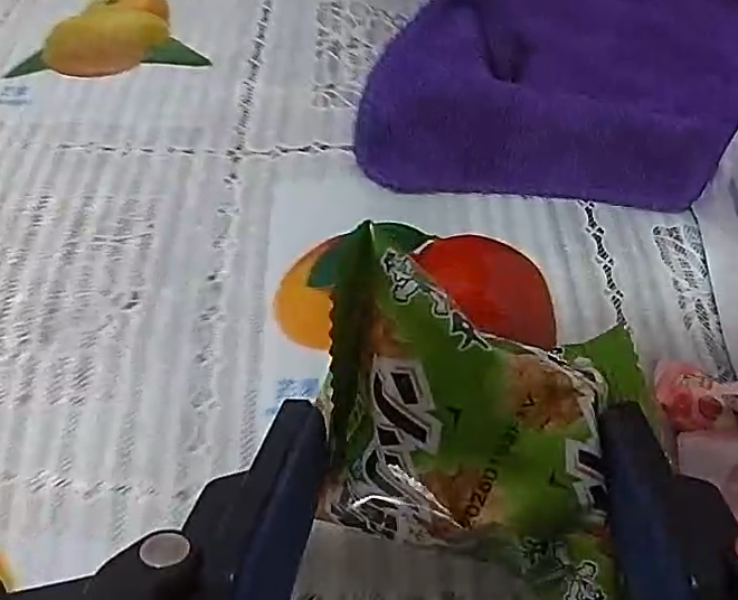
### Point to the purple towel, then give the depth in mm.
(618,68), 283 mm

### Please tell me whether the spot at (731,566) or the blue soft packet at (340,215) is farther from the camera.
Blue soft packet not found

### Does the photo show a fruit-print worktop? Return a boolean.
True

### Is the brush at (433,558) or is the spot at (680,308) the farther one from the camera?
No brush in view

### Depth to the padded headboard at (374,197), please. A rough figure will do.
Not in this picture

### Compare the depth of the green snack packet at (473,440) and the spot at (185,555). Which is farther?
The green snack packet at (473,440)

